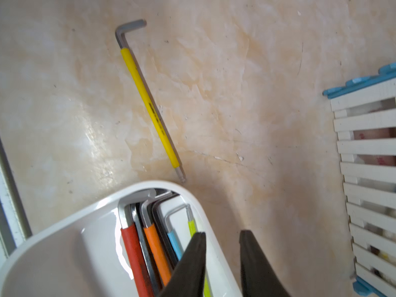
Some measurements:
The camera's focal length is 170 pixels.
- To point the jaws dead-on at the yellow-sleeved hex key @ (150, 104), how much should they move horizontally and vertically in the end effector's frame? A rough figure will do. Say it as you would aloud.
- left by three inches, up by two inches
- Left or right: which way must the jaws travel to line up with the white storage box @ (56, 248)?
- left
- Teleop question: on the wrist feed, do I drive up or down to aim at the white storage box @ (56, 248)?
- down
